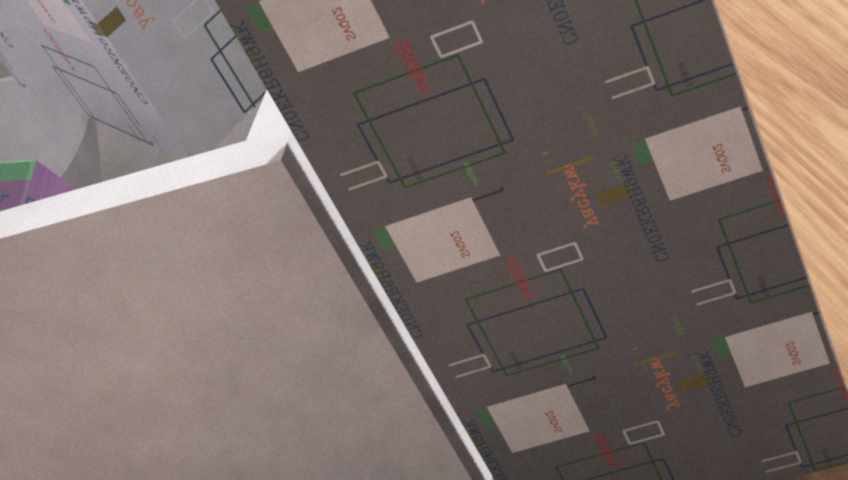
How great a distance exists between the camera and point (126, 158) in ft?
2.000

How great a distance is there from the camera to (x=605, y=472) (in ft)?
1.085

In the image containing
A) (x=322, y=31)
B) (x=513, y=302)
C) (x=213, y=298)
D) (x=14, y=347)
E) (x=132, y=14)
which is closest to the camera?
(x=322, y=31)

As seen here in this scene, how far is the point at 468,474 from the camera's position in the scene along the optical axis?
35.8cm

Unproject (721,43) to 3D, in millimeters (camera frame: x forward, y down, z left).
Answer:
(259, -37, -56)

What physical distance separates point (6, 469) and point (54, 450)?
19 mm

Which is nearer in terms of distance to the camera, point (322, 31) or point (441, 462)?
point (322, 31)

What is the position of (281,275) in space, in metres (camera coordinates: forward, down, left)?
(0.322, 0.008, 0.033)

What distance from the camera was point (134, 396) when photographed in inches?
14.06

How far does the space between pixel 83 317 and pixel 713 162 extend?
0.525 ft

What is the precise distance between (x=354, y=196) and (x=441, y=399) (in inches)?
3.45

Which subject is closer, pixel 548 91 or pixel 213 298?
pixel 548 91

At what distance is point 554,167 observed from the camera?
277 mm

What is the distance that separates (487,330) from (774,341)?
6.3cm

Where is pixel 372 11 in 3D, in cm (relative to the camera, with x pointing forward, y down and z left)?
(25.7, -4.3, 1.0)

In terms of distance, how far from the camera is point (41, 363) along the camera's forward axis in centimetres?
35.4

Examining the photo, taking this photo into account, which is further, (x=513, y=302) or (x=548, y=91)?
(x=513, y=302)

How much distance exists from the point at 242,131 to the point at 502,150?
0.323m

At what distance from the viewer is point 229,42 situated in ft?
1.489

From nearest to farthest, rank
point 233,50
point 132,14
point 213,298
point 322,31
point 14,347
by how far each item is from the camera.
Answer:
point 322,31
point 213,298
point 14,347
point 132,14
point 233,50

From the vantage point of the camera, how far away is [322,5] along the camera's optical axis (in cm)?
25.6

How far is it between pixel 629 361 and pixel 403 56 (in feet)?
0.302

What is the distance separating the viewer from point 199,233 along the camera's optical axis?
31.7 cm
